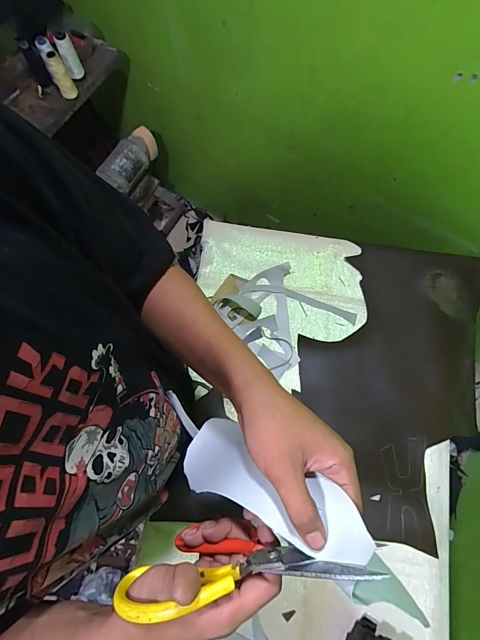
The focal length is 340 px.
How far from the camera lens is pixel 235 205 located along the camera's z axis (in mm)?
1405

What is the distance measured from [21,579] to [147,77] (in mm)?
1344

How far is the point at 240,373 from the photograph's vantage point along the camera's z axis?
0.988 feet

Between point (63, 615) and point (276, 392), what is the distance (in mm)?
271

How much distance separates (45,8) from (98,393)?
1.364m

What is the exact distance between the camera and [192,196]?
1.553 m

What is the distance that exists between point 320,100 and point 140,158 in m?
0.643

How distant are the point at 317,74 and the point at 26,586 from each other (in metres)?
1.031

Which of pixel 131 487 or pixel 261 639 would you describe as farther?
pixel 261 639

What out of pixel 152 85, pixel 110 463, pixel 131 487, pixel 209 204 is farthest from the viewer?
pixel 209 204

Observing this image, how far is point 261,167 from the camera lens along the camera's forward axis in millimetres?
1174

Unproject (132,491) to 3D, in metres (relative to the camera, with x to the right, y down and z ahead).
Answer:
(-0.114, 0.182, 0.358)

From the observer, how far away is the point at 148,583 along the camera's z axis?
257 millimetres

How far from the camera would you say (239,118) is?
1.085 m

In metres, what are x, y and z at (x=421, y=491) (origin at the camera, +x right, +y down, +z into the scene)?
(0.363, 0.345, 0.678)

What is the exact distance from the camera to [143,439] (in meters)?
0.369

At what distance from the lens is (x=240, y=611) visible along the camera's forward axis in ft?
0.856

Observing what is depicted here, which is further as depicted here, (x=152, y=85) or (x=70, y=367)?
(x=152, y=85)

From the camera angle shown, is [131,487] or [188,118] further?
[188,118]

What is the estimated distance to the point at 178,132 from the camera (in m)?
1.254

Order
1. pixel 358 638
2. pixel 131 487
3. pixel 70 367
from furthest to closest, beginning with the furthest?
pixel 358 638, pixel 131 487, pixel 70 367

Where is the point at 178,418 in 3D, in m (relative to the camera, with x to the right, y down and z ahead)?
(-0.082, 0.131, 0.449)

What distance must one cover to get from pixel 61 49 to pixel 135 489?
1154 millimetres
